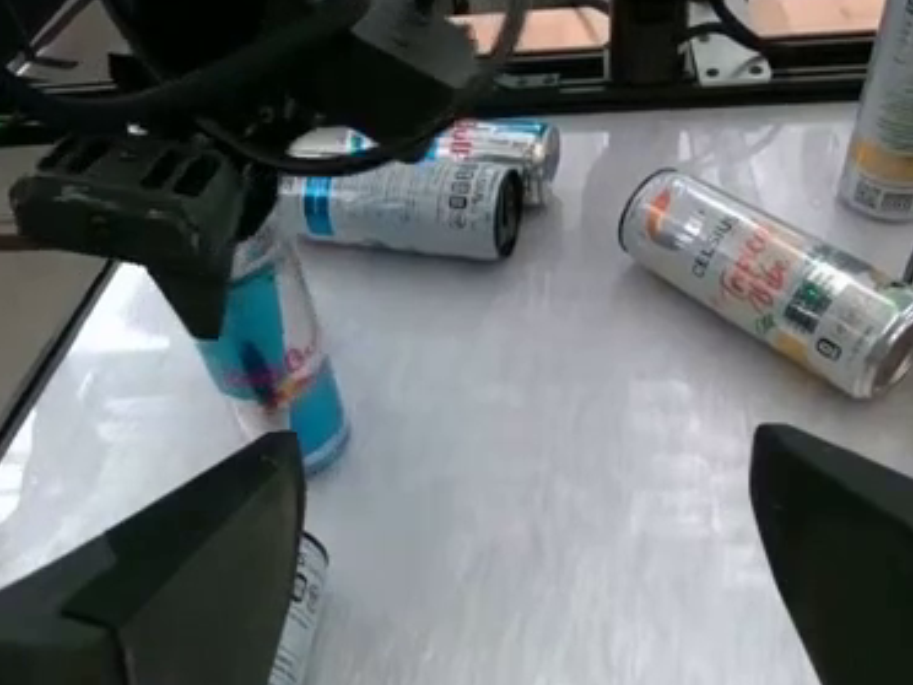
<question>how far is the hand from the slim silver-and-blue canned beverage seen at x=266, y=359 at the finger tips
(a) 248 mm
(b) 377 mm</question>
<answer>(a)</answer>
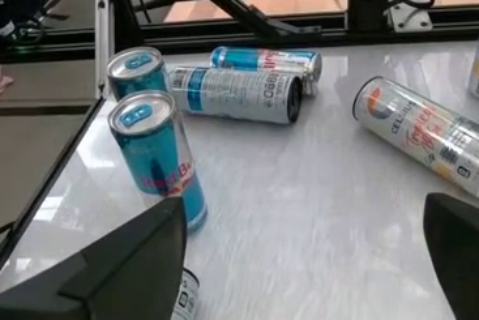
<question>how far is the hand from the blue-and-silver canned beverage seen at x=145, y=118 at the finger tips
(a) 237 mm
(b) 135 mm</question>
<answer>(a)</answer>
